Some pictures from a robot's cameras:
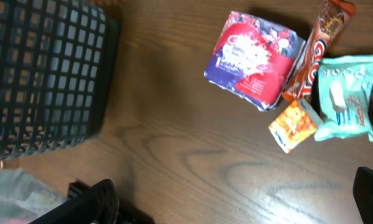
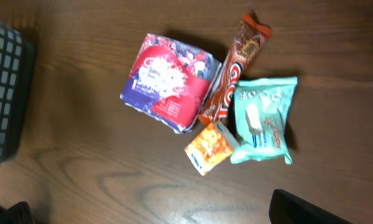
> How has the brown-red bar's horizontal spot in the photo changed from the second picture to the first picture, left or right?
right
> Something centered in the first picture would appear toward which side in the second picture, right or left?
left
